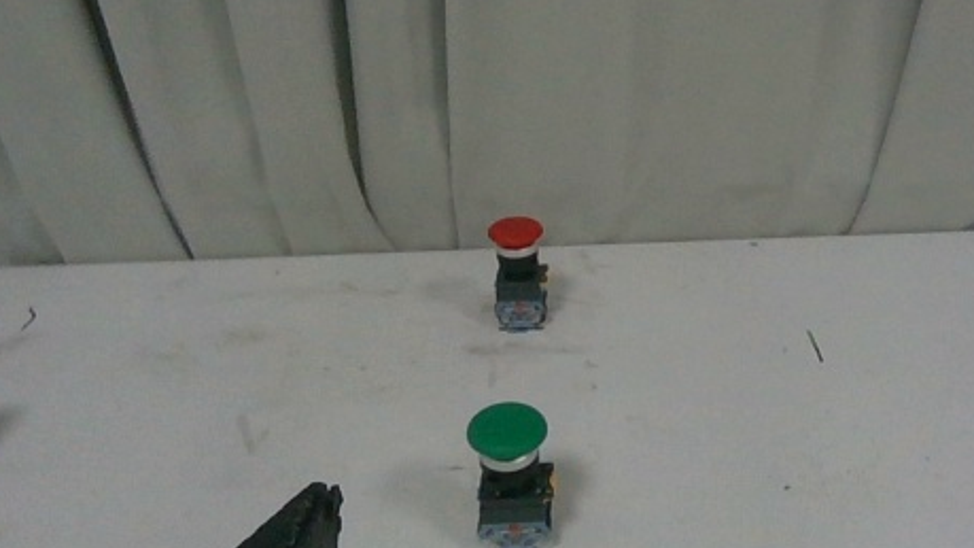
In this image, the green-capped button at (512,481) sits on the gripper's left.
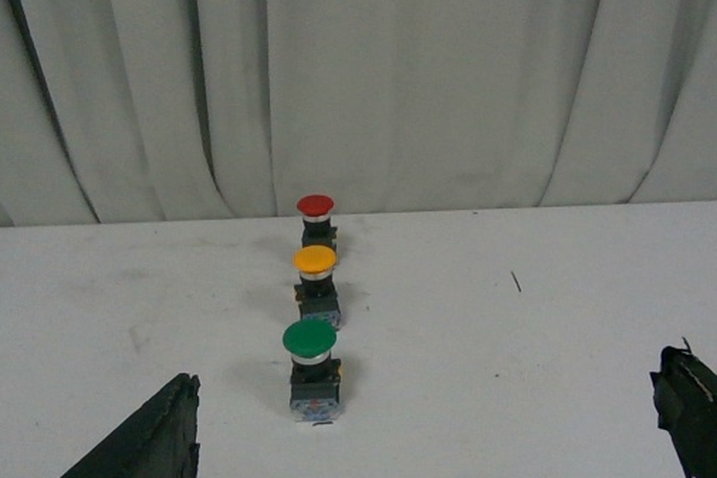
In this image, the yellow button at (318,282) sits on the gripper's left.
